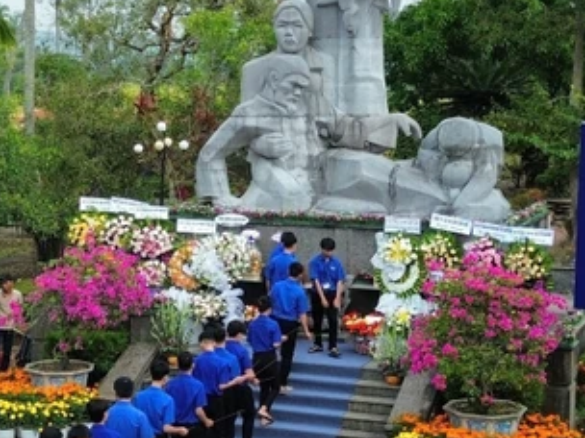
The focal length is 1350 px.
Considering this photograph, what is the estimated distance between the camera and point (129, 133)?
29.1 meters

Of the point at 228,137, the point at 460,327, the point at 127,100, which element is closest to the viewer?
the point at 460,327

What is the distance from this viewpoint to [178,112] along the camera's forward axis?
30869 mm

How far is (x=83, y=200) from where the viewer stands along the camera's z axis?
18.1 meters

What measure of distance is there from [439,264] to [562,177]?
19293 millimetres

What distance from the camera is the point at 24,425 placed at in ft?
48.7

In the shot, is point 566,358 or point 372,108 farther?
point 372,108

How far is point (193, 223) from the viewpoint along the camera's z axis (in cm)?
1809

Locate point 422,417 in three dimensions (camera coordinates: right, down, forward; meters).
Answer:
(1.36, 2.11, 14.44)

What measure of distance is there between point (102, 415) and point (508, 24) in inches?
928

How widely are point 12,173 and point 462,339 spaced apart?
11.3 m

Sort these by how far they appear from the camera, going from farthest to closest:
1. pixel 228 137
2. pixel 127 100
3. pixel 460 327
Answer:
pixel 127 100, pixel 228 137, pixel 460 327

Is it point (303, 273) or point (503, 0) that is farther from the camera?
point (503, 0)

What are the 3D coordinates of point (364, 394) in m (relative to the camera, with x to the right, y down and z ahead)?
(0.81, 2.01, 15.55)

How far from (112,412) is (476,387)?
492 centimetres

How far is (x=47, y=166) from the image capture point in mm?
26731

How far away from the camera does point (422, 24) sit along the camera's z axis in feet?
130

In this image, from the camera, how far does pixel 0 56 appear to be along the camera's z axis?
145 feet

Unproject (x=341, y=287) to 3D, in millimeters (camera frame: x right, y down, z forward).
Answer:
(603, 858, 17069)

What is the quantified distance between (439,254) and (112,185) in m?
13.1

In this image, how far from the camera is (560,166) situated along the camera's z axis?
3325 centimetres

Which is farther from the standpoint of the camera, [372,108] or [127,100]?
[127,100]

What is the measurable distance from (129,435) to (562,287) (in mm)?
10071
